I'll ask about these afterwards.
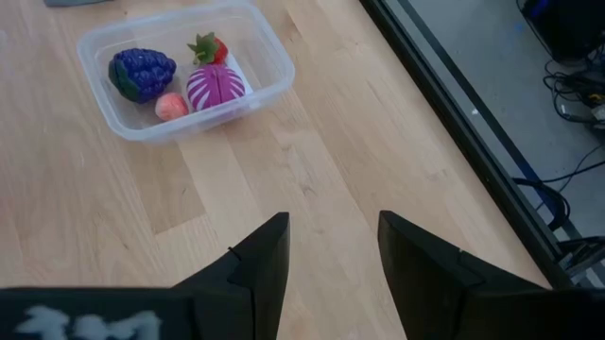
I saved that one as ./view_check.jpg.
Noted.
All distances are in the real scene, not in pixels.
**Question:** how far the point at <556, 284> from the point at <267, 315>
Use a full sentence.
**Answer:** The point at <556, 284> and the point at <267, 315> are 37.2 cm apart.

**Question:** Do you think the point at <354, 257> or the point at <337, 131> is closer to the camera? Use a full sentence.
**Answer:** Of the point at <354, 257> and the point at <337, 131>, the one in front from the camera's view is the point at <354, 257>.

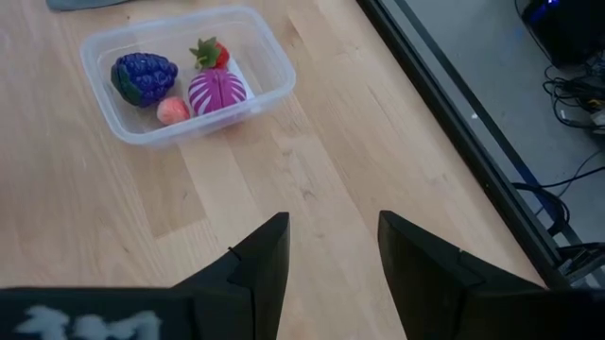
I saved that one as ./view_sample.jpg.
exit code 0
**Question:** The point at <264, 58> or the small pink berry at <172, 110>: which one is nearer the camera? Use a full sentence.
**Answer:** Checking the point at <264, 58> against the small pink berry at <172, 110>, the one with less depth is the small pink berry at <172, 110>.

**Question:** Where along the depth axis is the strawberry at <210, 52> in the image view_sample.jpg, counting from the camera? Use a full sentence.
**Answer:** The camera sees the strawberry at <210, 52> in the image view_sample.jpg at a depth of 31.9 cm.

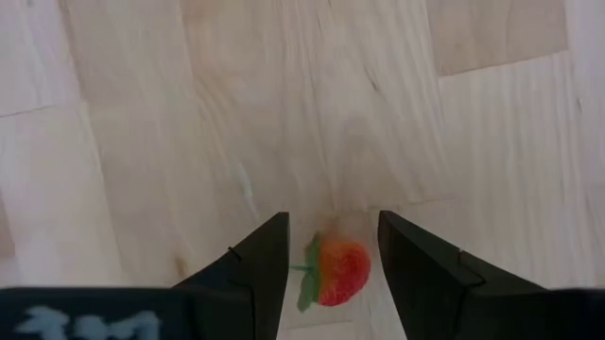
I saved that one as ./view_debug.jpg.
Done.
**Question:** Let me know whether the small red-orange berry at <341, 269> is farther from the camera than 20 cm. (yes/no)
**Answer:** No.

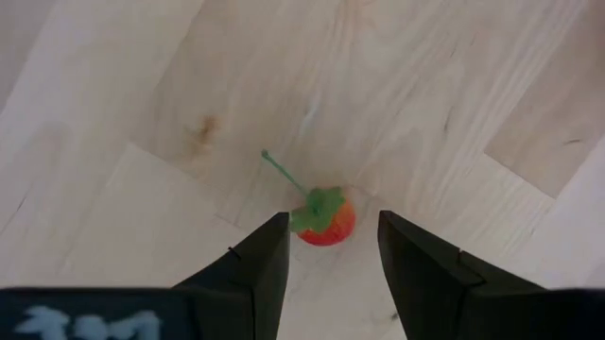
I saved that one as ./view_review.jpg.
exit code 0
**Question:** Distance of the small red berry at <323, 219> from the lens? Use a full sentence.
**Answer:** In this image, the depth of the small red berry at <323, 219> is roughly 14.1 cm.

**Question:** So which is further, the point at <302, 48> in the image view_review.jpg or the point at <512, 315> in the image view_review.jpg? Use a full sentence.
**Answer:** Of the point at <302, 48> in the image view_review.jpg and the point at <512, 315> in the image view_review.jpg, the more distant from the viewpoint is the point at <302, 48> in the image view_review.jpg.

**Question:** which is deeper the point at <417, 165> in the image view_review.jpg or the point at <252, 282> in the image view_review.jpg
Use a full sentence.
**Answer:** Comparing the point at <417, 165> in the image view_review.jpg with the point at <252, 282> in the image view_review.jpg, the object at greater depth is the point at <417, 165> in the image view_review.jpg.

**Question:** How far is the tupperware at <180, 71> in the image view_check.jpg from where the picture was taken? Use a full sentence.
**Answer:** Seen from the camera, the tupperware at <180, 71> in the image view_check.jpg lies at a depth of 32.4 cm.

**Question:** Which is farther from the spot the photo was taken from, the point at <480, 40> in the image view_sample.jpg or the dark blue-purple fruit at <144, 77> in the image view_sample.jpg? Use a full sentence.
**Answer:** Checking the point at <480, 40> in the image view_sample.jpg against the dark blue-purple fruit at <144, 77> in the image view_sample.jpg, the farther from the camera turns out to be the point at <480, 40> in the image view_sample.jpg.

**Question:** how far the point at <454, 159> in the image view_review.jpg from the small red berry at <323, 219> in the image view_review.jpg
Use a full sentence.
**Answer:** Between the point at <454, 159> in the image view_review.jpg and the small red berry at <323, 219> in the image view_review.jpg, the distance is 6.9 cm.

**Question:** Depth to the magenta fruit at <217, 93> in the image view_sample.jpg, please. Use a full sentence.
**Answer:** The distance from the camera to the magenta fruit at <217, 93> in the image view_sample.jpg is 29.0 cm.

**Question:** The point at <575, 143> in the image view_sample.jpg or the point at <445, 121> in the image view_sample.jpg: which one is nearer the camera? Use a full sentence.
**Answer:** Looking at the point at <575, 143> in the image view_sample.jpg and the point at <445, 121> in the image view_sample.jpg, the camera sits closer to the point at <445, 121> in the image view_sample.jpg.

